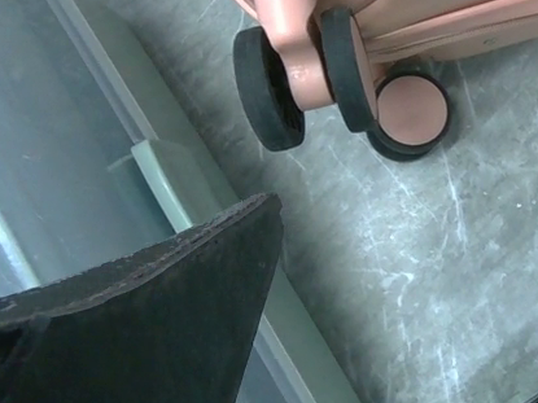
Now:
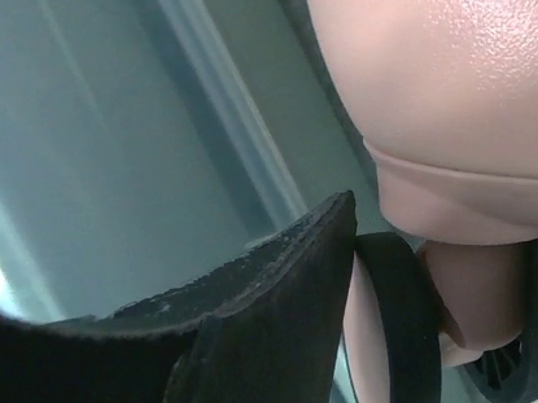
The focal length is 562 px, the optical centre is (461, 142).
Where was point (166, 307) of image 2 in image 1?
on the gripper
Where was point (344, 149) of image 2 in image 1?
[202, 148]
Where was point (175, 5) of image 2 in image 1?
[56, 5]
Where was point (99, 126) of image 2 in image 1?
out of view
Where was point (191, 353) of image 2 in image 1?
on the gripper
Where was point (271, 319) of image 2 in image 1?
on the gripper
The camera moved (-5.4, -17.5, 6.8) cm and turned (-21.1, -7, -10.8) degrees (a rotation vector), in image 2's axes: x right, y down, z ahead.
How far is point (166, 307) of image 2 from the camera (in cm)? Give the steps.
Match in image 1: it moves with the camera, so can't triangulate
Depth ~ 7.7 cm
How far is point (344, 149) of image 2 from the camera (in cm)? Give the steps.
Match in image 1: (202, 148)
Lens distortion: small
Without the rotation = (202, 148) rotated by (21.1, 7, 10.8) degrees = (288, -108)
Disparity in y = -108 - 149 = -257 px
Pixels from centre = -108 - 142 = -250 px
Depth = (focal length * move down - pixels from centre * move ahead) / disparity = (562 * (-17.5) - (-250) * 6.8) / (-257) = (-9835 - (-1700)) / (-257) = -8135 / (-257) = 31.7 cm
